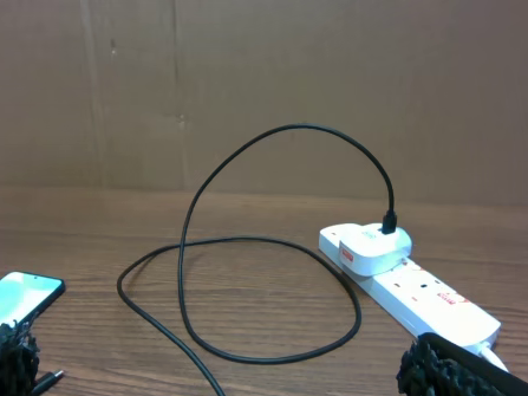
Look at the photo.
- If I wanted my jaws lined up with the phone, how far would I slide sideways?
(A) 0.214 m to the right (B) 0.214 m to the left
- (B)
